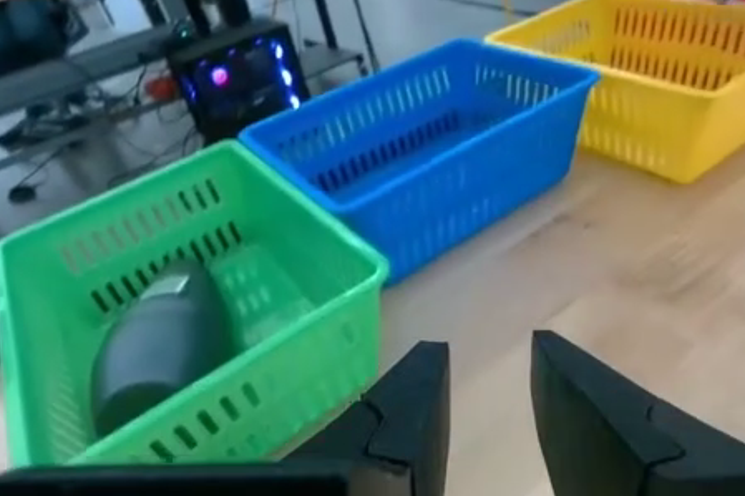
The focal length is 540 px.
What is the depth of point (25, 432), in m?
0.15
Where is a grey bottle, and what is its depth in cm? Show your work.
Pixel: (158, 345)
Edges: (91, 380), (223, 298)
Apparent size = √((223 − 91)² + (380 − 298)²) = 155 px
Real size ≈ 6.0 cm
Depth = focal length × real size ÷ apparent size = 540 × 6.0 ÷ 155 = 20.9 cm
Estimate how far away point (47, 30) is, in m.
2.31
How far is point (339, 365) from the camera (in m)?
0.19
